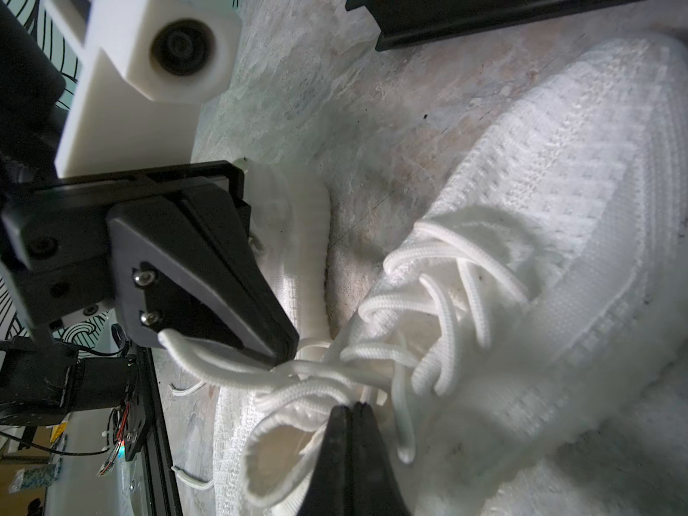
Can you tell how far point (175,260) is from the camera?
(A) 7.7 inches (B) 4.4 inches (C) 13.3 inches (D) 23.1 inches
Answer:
(B) 4.4 inches
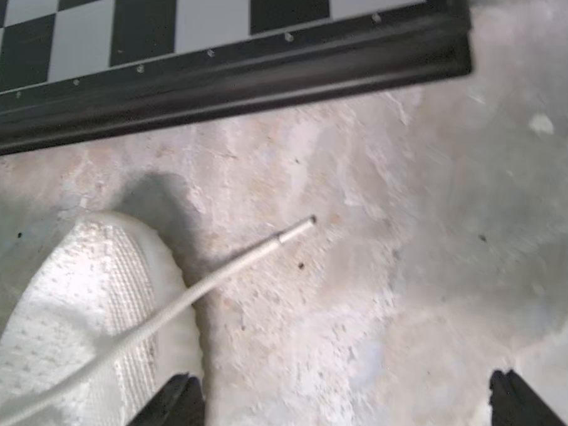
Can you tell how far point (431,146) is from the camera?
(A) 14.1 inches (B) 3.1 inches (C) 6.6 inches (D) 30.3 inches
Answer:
(C) 6.6 inches
